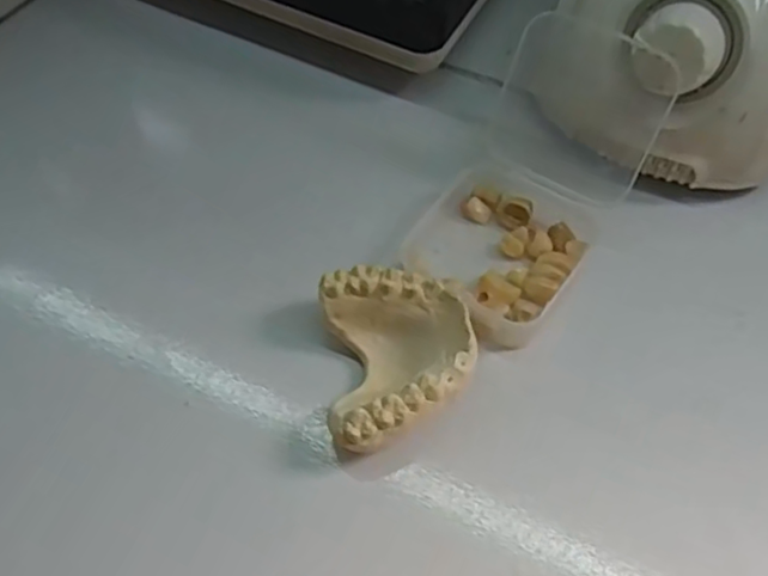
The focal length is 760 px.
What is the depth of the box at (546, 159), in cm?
26.7
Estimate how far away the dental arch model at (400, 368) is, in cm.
24.8
